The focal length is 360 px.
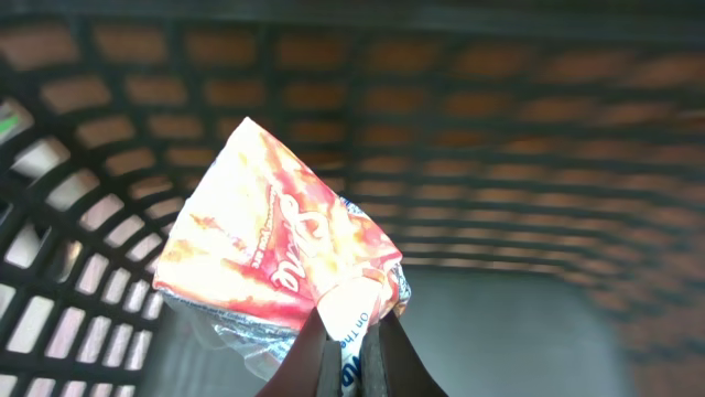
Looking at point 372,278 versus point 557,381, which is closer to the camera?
point 372,278

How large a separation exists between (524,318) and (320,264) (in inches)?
10.06

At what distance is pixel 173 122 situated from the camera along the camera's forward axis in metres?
0.214

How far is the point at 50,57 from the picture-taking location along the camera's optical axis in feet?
0.563

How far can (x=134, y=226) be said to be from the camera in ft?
0.820

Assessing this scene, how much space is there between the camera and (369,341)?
77mm

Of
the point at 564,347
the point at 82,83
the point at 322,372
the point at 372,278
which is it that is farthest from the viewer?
the point at 564,347

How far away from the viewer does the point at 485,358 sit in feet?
0.879

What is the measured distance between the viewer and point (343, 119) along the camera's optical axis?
21.8 centimetres

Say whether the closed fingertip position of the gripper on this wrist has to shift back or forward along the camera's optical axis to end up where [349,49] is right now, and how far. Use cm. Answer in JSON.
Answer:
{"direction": "forward", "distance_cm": 8.3}

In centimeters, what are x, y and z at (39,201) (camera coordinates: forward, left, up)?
(18.1, 16.1, -0.1)

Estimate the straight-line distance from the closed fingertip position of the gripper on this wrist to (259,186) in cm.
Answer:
4.6

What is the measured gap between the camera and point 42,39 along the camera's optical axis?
6.50 inches

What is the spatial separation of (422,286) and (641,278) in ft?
0.513

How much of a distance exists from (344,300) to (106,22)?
0.563 ft

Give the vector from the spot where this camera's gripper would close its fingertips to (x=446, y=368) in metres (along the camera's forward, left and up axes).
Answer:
(0.168, -0.070, -0.092)

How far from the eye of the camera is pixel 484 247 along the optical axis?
1.012 feet

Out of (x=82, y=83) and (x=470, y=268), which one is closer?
(x=82, y=83)

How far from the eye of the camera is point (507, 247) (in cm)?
30.8

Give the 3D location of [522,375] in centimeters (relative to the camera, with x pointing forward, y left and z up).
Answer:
(26.2, -12.5, -13.0)

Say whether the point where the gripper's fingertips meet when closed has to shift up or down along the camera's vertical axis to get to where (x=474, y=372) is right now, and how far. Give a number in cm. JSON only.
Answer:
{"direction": "down", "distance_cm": 9.4}

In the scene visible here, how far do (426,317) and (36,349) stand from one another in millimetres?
242

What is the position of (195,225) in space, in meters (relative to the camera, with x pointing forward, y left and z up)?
(0.102, 0.045, -0.007)

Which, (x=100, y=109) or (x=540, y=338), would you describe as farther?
(x=540, y=338)

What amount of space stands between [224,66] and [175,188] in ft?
0.384

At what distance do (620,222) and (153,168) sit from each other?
34.1 cm

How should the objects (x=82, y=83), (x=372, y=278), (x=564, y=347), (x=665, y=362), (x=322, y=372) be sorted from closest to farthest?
(x=322, y=372), (x=372, y=278), (x=82, y=83), (x=665, y=362), (x=564, y=347)
